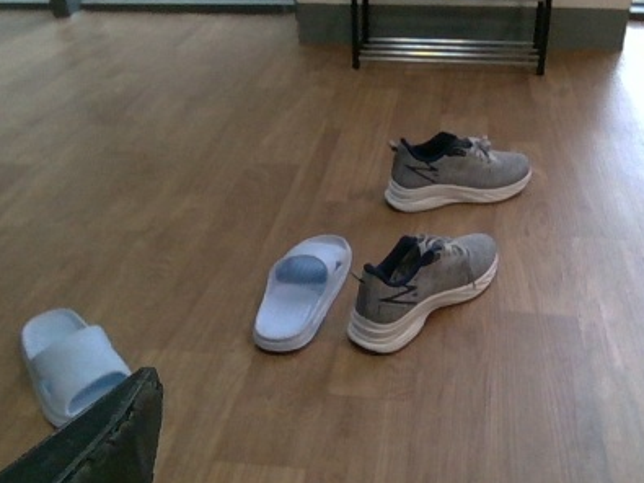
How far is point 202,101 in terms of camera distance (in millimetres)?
1637

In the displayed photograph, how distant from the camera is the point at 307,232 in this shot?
43.16 inches

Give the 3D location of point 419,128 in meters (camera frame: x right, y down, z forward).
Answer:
(0.219, -0.253, 1.440)

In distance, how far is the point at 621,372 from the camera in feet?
2.540

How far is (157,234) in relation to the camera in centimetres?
111.9

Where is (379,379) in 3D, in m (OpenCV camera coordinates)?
(0.071, 0.171, 0.801)

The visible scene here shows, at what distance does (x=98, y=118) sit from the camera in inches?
62.15

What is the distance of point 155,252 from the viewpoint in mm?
1070

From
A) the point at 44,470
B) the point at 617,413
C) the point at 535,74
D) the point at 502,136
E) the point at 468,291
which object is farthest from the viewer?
the point at 535,74

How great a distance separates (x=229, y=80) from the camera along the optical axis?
1763 mm

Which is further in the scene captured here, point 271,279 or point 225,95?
point 225,95

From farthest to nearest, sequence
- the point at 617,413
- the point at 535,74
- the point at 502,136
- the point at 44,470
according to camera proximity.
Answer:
the point at 535,74 > the point at 502,136 > the point at 617,413 > the point at 44,470

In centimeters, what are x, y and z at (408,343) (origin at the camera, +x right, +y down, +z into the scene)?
(11.5, 13.5, 85.1)

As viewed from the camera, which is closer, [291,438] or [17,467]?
[17,467]

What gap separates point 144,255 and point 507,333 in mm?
582

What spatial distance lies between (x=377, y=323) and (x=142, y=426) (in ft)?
2.498

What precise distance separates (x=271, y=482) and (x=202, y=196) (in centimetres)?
65.1

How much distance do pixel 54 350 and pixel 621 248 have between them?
0.834 m

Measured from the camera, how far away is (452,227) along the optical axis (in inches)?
42.64

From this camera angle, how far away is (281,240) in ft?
3.540

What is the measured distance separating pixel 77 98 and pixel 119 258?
79.8 cm

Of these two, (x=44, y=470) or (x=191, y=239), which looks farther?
(x=191, y=239)

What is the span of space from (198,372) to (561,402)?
447 mm
